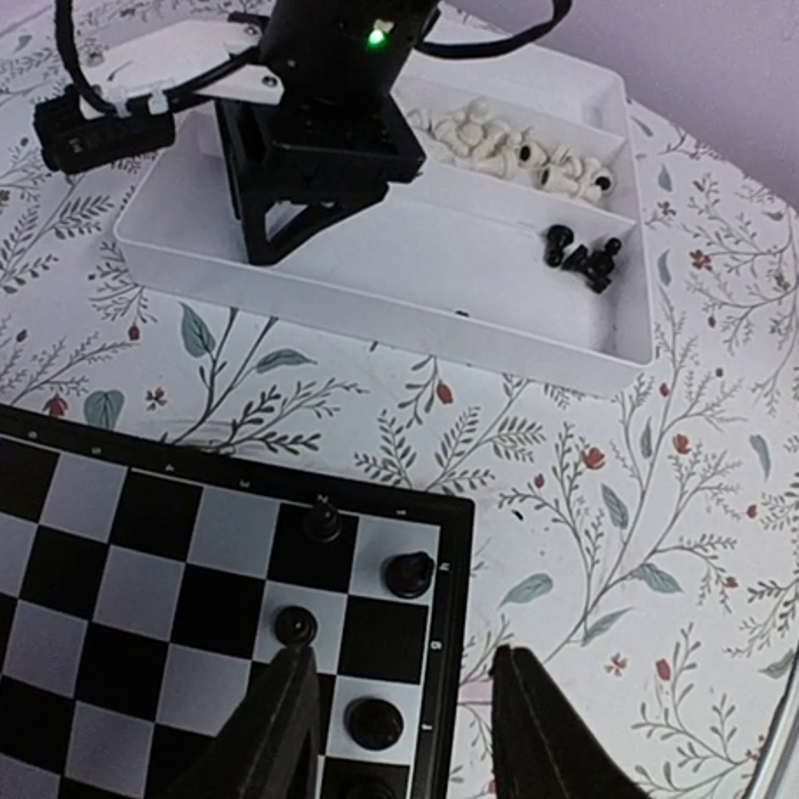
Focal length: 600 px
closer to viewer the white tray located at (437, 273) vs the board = The board
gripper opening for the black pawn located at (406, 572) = 19 mm
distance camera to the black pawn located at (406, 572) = 216 mm
